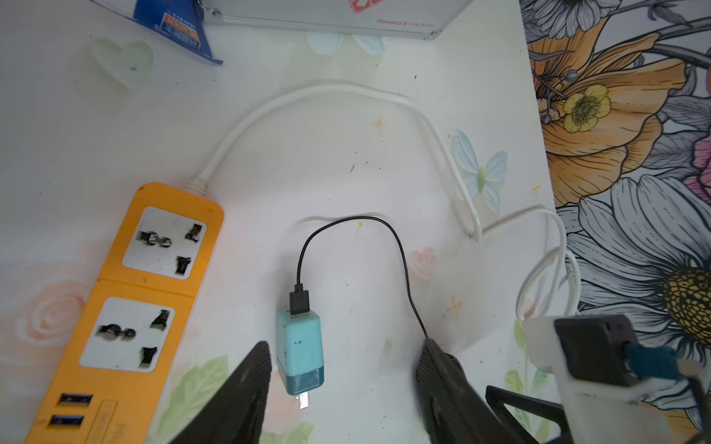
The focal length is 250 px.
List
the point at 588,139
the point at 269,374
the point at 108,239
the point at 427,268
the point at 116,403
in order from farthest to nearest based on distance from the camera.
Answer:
the point at 588,139, the point at 427,268, the point at 108,239, the point at 116,403, the point at 269,374

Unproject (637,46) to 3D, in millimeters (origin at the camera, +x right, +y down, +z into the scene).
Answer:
(390, -212, 334)

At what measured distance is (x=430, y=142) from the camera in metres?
0.29

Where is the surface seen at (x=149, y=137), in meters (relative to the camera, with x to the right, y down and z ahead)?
(-0.139, -0.051, 0.175)

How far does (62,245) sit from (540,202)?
0.53 metres

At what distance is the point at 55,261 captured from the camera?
15.1 cm

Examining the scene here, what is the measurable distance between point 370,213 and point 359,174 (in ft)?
0.13

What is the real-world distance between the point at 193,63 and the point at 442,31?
10.40 inches

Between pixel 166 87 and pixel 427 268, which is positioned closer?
pixel 166 87

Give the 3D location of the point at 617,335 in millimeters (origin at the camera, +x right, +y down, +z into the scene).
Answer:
(153, 64, 141)

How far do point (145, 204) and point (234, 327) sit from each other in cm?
10.1

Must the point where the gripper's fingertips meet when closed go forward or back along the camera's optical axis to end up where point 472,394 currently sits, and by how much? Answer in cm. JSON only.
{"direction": "back", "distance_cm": 2.7}

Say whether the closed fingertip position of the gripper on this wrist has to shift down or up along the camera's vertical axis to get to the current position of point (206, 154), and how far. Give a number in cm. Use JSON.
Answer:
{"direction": "up", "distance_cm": 9.4}

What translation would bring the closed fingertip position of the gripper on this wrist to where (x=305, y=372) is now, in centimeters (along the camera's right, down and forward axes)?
(-2.9, 5.0, 7.4)

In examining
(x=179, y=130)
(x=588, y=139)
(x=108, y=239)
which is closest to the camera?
(x=108, y=239)

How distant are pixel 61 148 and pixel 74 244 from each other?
0.06m

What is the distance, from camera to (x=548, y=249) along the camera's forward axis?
0.39 meters

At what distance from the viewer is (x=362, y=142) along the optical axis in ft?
0.83

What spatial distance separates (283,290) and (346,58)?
217 millimetres

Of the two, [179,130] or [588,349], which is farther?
[179,130]

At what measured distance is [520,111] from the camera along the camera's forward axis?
378 millimetres

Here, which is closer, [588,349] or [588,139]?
[588,349]

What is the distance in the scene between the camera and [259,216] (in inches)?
7.99

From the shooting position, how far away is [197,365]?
17.7cm

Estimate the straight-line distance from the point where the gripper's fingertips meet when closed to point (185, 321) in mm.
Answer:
115

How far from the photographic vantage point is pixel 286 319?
18.1 cm

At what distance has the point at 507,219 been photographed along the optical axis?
34.8cm
